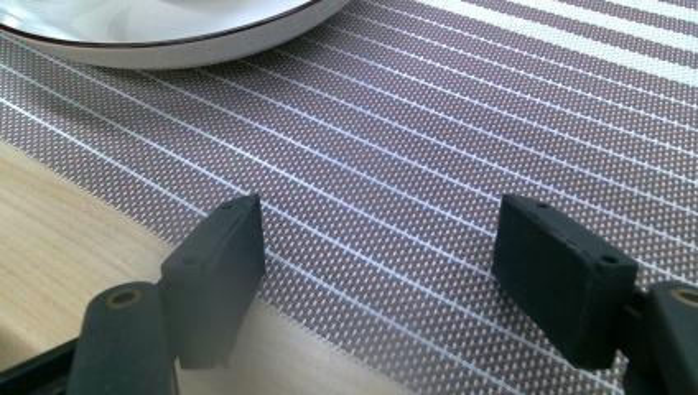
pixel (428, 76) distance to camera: 5.8 in.
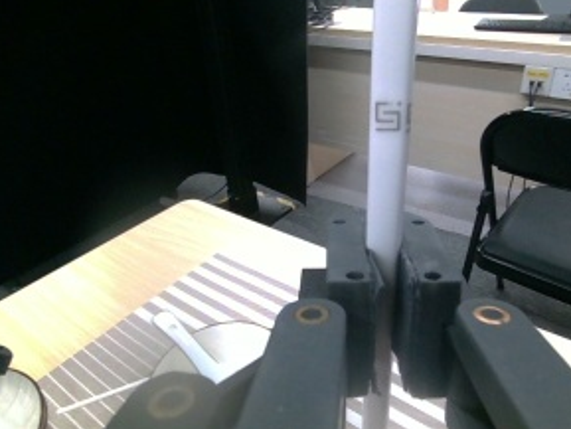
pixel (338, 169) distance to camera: 89.2 in.
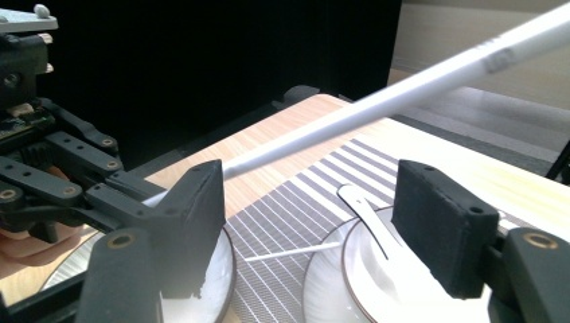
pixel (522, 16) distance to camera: 44.1 in.
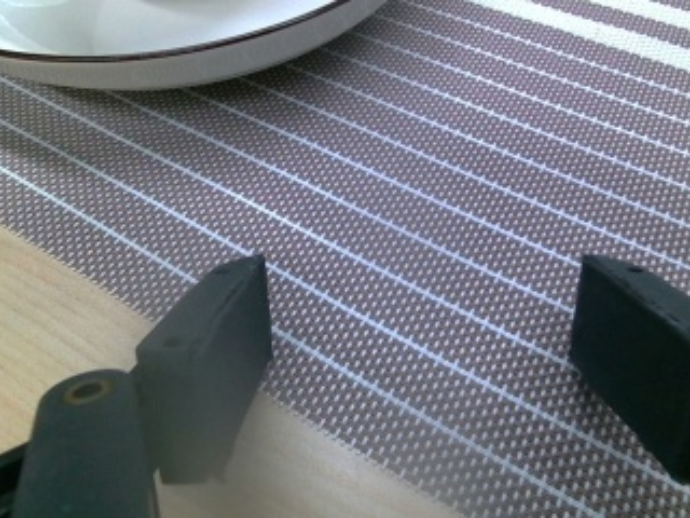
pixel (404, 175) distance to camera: 5.1 in.
